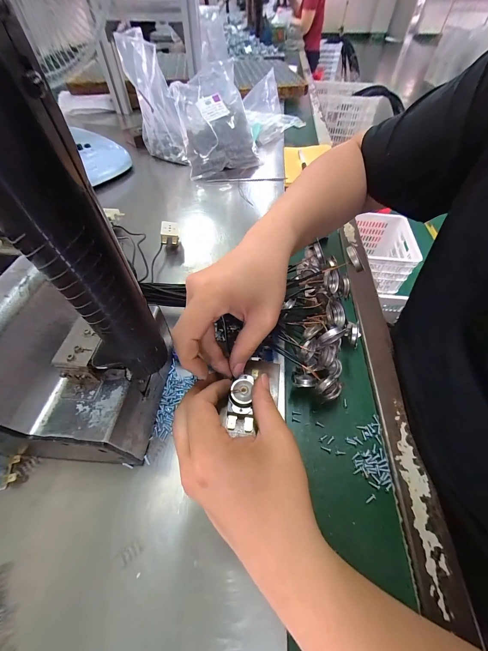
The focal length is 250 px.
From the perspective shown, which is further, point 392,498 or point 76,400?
point 392,498

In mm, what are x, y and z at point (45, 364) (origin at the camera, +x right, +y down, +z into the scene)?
(-143, 28, 181)

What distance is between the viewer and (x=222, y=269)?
18.9 centimetres

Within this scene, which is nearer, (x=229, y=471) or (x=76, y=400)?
(x=229, y=471)

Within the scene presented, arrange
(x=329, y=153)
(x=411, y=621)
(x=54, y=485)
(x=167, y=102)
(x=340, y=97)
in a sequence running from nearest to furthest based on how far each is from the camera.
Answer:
(x=411, y=621), (x=54, y=485), (x=329, y=153), (x=167, y=102), (x=340, y=97)

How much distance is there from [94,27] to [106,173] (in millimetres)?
457

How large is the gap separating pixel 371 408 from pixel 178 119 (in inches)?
29.82

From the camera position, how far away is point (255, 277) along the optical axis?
198mm

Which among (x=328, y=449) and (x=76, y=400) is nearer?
(x=76, y=400)

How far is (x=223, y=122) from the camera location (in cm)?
57.2

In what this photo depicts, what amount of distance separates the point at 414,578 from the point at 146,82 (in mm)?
829

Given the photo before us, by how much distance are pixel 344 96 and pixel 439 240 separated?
84.46 inches

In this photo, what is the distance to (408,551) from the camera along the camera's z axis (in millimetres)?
209

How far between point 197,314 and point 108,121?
1.060 m

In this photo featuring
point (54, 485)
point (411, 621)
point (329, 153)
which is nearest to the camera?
point (411, 621)

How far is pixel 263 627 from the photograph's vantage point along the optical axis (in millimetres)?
168

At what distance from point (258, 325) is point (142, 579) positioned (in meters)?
0.205

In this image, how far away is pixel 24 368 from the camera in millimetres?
167

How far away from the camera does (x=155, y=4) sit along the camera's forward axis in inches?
24.48

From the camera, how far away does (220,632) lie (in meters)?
0.168

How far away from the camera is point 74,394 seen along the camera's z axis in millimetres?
185

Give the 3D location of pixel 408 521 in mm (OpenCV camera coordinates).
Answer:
(142, 169, 218)

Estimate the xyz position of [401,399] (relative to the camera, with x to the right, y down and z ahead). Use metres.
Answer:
(0.174, 0.082, 0.279)
